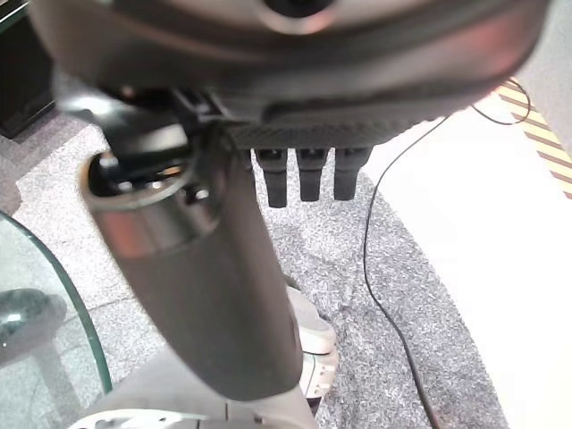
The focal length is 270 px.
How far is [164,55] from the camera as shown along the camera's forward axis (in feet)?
0.15

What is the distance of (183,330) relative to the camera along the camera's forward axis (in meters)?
0.07

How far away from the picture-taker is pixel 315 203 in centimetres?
67.0

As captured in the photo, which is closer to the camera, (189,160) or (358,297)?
(189,160)

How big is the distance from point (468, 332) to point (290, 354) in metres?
0.62

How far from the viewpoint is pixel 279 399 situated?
0.13 meters

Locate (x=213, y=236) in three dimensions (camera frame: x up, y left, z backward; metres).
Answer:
(-0.003, 0.016, -0.060)

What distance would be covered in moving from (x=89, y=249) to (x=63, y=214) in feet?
0.38

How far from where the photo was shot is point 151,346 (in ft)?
1.95

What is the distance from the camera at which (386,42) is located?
0.04 metres

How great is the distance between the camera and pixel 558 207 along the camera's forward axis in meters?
0.62

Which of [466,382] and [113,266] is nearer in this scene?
[466,382]

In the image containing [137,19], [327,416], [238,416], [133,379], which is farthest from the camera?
[327,416]

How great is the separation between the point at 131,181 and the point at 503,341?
742 millimetres

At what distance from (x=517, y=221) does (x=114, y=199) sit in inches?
31.49

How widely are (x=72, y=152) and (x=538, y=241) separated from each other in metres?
1.13

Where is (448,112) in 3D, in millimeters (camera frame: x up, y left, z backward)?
(24, -36, -59)

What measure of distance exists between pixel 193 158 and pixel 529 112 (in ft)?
2.95

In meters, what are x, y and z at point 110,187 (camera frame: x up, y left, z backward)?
(0.007, 0.036, -0.056)

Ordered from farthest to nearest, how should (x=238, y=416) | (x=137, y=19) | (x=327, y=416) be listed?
1. (x=327, y=416)
2. (x=238, y=416)
3. (x=137, y=19)

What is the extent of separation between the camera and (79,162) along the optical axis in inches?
26.82

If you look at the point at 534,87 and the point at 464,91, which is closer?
the point at 464,91

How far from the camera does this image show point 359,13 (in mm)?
42
